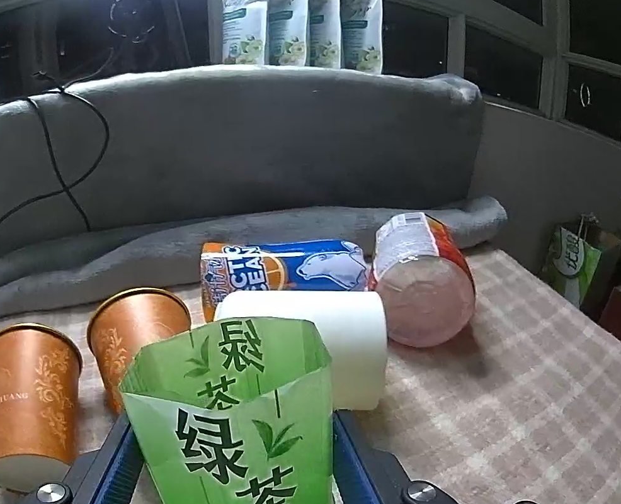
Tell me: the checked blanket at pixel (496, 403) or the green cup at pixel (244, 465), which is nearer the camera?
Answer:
Should be the green cup.
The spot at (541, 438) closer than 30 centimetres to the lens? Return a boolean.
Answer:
true
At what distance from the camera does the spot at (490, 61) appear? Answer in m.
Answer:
The depth is 1.362 metres.
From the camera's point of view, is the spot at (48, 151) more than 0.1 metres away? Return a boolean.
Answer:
true
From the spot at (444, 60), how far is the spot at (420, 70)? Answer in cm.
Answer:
approx 13.2 centimetres
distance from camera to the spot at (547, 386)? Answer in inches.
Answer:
I'd say 10.1 inches.
